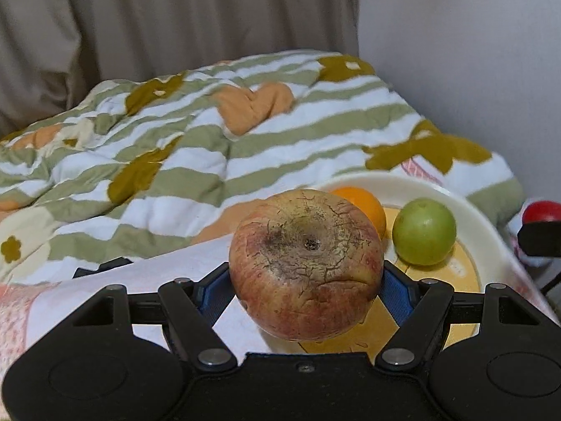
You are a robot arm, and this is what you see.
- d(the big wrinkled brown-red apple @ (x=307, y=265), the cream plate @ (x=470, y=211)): 193 millimeters.
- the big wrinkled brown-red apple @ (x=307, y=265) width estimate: 62 millimeters.
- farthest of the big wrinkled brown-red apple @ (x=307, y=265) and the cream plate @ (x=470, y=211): The cream plate.
